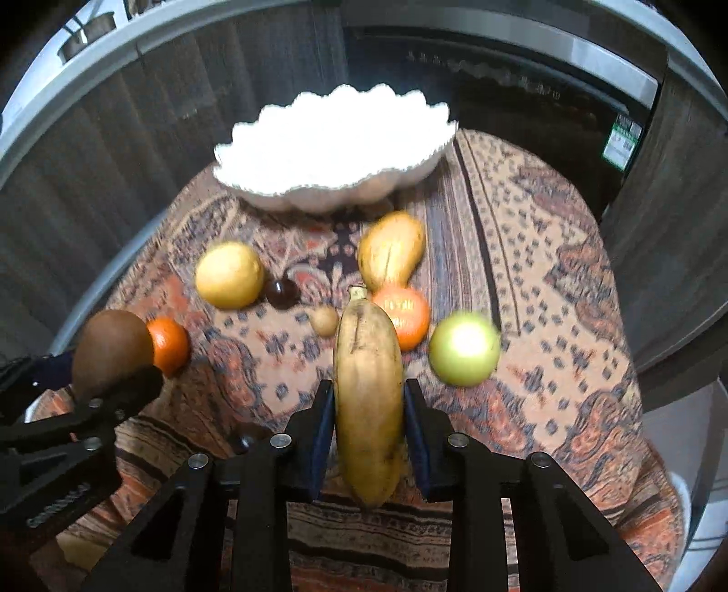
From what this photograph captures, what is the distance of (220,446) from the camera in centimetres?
17.0

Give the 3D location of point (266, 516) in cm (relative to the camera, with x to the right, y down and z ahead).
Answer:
(-2.2, 4.4, 4.6)

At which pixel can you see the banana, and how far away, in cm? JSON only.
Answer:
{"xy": [367, 392], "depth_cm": 10.3}

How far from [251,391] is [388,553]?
150 millimetres

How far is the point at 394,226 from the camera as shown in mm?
217

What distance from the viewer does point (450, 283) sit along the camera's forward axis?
227 millimetres

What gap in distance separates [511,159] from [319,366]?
371mm

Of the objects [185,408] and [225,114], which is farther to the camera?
[225,114]

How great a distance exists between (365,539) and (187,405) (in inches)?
6.61

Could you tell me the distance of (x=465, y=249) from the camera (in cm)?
24.3

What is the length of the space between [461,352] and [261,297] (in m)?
0.17

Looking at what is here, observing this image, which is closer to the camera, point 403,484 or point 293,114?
point 403,484

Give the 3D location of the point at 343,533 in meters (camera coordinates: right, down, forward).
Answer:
(-0.016, 0.139, 0.137)

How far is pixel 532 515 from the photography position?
4.7cm

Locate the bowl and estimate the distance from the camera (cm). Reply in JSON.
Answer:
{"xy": [337, 196], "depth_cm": 22.4}

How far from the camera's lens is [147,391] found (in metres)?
0.11

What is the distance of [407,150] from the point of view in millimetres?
306

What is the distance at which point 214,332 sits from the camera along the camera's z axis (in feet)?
0.72

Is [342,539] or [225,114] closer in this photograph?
[342,539]
